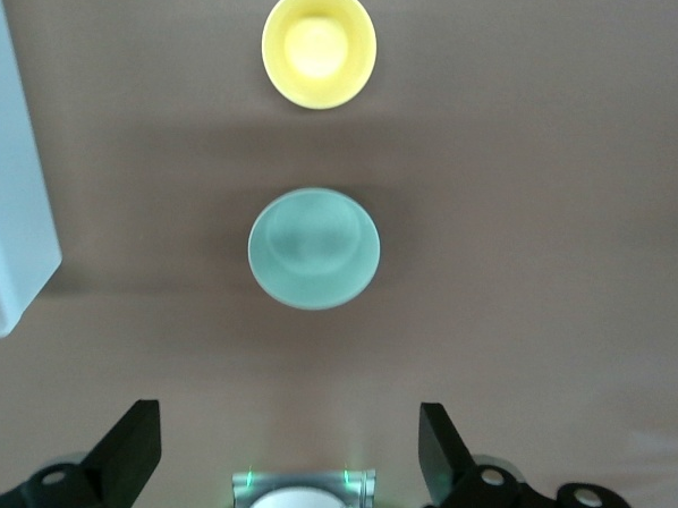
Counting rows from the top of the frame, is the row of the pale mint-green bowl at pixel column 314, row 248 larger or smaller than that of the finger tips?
Smaller.

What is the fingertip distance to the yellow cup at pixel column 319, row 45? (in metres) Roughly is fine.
0.30 m.

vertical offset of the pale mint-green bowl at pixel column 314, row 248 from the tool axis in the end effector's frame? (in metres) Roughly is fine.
0.03 m up.

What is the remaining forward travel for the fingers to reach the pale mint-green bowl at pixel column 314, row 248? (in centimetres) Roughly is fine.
29 cm.

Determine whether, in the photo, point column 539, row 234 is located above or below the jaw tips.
Above.

